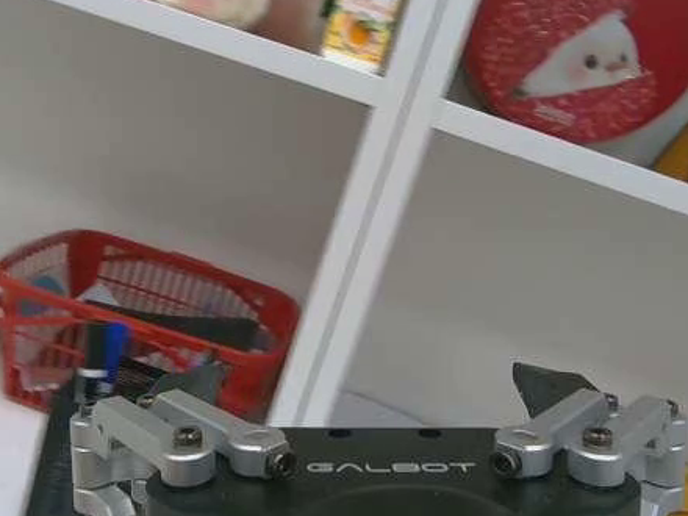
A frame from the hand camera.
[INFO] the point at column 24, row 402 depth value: 51.4 cm.
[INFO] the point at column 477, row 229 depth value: 63.0 cm.
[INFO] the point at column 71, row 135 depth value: 62.2 cm.
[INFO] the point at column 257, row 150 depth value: 61.9 cm.
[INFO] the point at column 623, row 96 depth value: 51.5 cm.
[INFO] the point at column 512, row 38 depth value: 50.7 cm.
